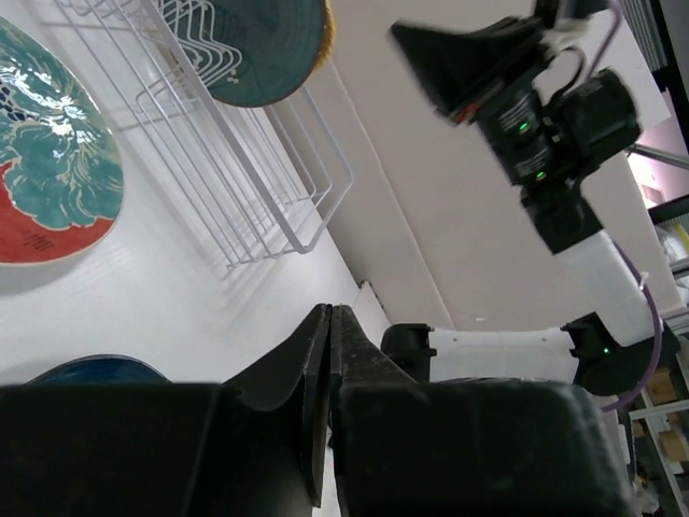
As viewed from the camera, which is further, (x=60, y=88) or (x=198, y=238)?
(x=198, y=238)

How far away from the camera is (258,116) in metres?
0.752

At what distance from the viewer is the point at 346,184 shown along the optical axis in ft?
2.751

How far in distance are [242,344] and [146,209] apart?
177 millimetres

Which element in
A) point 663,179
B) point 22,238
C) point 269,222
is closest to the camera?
point 22,238

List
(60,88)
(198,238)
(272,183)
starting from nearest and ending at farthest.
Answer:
(60,88), (198,238), (272,183)

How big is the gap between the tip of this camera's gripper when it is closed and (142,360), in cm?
27.3

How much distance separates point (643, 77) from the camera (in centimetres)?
165.0

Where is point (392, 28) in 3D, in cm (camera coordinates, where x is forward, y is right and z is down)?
(33.0, 3.5, -18.6)

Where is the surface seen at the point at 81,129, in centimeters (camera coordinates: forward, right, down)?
(36.4, -23.3, -11.8)

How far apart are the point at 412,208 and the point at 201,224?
45.6cm

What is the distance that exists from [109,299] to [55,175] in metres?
0.108

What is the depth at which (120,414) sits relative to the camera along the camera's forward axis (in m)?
0.032

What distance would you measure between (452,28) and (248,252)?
1.693 feet

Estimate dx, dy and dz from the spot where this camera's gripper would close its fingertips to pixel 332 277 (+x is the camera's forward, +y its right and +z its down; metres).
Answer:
(0.619, -0.022, 0.007)

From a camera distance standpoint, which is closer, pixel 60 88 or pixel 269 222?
pixel 60 88

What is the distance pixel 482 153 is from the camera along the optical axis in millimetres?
766

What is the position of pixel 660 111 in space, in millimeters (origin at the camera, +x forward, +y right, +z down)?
(1679, 1261, -616)

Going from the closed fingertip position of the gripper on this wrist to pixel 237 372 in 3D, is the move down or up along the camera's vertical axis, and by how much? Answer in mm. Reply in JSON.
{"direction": "down", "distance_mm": 100}

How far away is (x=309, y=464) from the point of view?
0.069 meters

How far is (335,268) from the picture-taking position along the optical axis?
79.9 cm

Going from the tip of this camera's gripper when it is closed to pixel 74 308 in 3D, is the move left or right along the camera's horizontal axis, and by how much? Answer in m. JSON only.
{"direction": "left", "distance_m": 0.202}

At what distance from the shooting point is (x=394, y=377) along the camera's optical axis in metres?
0.081

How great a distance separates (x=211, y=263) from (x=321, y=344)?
0.410 meters

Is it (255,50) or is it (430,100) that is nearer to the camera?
(430,100)

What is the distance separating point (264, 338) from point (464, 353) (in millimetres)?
265

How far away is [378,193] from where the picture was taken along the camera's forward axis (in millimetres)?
836
